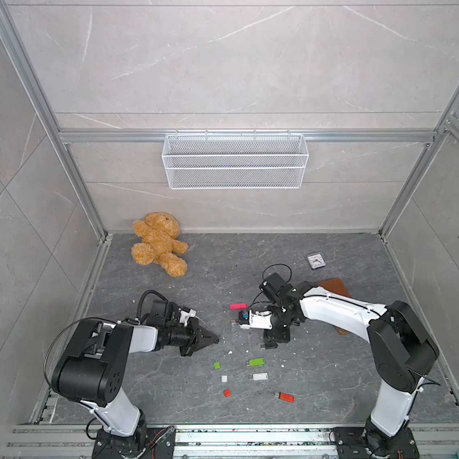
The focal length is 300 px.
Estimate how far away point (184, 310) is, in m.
0.919
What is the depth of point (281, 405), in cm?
81.3
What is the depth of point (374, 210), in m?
1.190
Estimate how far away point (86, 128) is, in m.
0.927
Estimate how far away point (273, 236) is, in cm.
121.8
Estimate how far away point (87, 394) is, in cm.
46.5
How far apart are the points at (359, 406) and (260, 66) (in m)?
0.960
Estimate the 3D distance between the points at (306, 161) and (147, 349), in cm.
67.5
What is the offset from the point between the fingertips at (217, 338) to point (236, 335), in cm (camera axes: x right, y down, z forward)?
5.7, 0.3, 4.2
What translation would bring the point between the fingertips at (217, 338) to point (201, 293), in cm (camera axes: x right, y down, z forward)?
-6.4, -12.0, 15.0
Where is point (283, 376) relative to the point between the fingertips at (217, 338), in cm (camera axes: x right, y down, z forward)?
19.4, 10.0, -3.4
